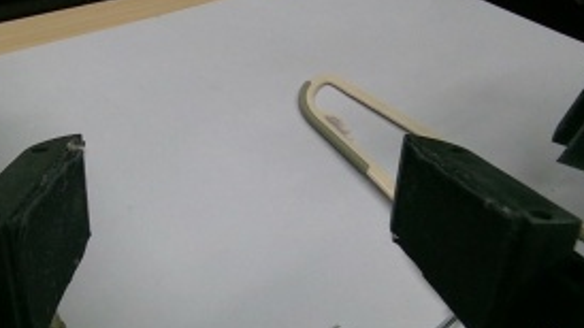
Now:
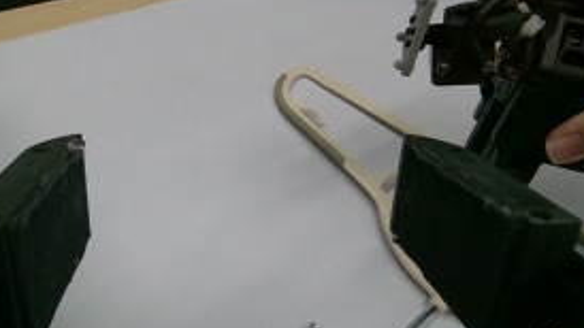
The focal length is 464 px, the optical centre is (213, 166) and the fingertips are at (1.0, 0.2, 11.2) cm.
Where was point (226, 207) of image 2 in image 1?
[250, 211]
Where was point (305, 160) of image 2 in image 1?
[329, 167]
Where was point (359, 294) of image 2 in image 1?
[381, 300]
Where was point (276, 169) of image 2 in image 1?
[298, 174]
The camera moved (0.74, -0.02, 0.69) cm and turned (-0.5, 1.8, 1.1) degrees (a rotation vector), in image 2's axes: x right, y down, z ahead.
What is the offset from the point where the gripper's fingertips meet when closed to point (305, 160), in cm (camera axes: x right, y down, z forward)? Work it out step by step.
Same point in image 1: (329, 167)
Lens distortion: small
With the camera's turn undone = (329, 167) rotated by (0.5, -1.8, -1.1) degrees = (314, 161)
Parallax in x = 314 − 305 = 9 px, too small to triangulate
Depth by eye ≈ 34.3 cm
Right of the camera = (x − centre x) × depth ÷ focal length = (305 − 213) × 34.3 ÷ 464 = 6.8 cm
Down from the camera = (y − centre y) × depth ÷ focal length = (160 − 166) × 34.3 ÷ 464 = -0.4 cm
From the fingertips = (right, down, depth) − fingertips = (6.8, -0.4, 34.3) − (1.0, 0.2, 11.2) = (5.8, -0.6, 23.1) cm
If I closed now, would that point be between the fingertips? no
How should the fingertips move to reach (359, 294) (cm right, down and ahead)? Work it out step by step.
Same point in image 1: (381, 300)
Lens distortion: small
With the camera's turn undone = (381, 300) rotated by (0.5, -1.8, -1.1) degrees = (367, 291)
Parallax in x = 367 − 359 = 8 px, too small to triangulate
Depth by eye ≈ 26.5 cm
Right of the camera = (x − centre x) × depth ÷ focal length = (359 − 213) × 26.5 ÷ 464 = 8.3 cm
Down from the camera = (y − centre y) × depth ÷ focal length = (294 − 166) × 26.5 ÷ 464 = 7.3 cm
From the fingertips = (right, down, depth) − fingertips = (8.3, 7.3, 26.5) − (1.0, 0.2, 11.2) = (7.3, 7.1, 15.3) cm
If I closed now, would that point be between the fingertips? no
